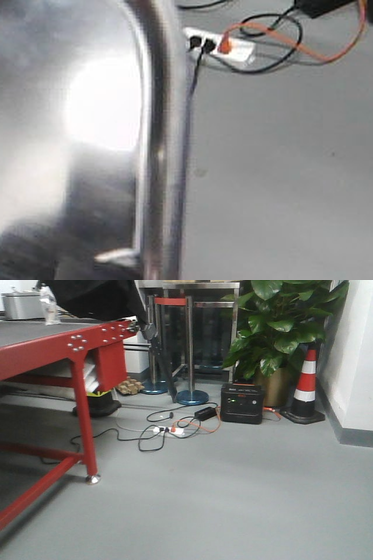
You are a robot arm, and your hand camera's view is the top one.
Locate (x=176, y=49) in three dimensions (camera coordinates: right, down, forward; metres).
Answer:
(-0.002, -0.020, 0.156)

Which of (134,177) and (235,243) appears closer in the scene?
(134,177)

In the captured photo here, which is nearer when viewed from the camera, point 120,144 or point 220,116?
point 120,144

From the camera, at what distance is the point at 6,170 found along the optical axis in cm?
18.3

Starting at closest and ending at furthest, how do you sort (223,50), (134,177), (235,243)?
(134,177), (235,243), (223,50)

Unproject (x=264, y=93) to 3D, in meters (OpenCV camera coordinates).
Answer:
(0.189, -0.112, 1.729)

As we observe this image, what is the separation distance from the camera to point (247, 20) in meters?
1.921

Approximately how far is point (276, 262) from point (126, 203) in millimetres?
1263

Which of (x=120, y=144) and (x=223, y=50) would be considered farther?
(x=223, y=50)

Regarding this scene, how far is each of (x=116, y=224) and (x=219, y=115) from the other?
1523 mm

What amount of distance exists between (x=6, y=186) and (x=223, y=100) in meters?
1.549

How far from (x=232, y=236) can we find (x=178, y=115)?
1.313m

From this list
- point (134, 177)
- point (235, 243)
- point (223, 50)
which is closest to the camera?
point (134, 177)

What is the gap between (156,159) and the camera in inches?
6.14

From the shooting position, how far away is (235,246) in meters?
1.427

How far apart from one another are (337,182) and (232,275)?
1.070 feet

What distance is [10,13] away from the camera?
18.2 centimetres

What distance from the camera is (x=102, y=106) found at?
174mm

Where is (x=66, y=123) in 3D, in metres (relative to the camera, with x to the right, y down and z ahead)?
(-0.031, -0.004, 0.178)

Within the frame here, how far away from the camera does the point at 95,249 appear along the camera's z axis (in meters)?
0.171

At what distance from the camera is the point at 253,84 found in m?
1.755

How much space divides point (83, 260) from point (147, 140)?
0.112 ft

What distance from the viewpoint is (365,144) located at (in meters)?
1.599
